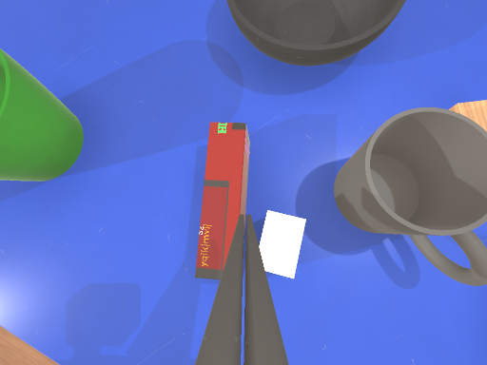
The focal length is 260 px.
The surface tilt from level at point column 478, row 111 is 0 degrees.
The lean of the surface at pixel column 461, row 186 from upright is 1 degree.
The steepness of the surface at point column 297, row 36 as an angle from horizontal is 0 degrees.
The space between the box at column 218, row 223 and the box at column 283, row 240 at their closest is 1.3 cm.
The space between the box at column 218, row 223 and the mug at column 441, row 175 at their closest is 7.2 cm.
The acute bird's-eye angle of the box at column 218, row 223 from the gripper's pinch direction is 88 degrees.
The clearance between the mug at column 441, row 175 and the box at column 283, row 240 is 3.6 cm.
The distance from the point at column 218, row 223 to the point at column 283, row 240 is 4.8 cm.
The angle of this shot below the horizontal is 77 degrees.
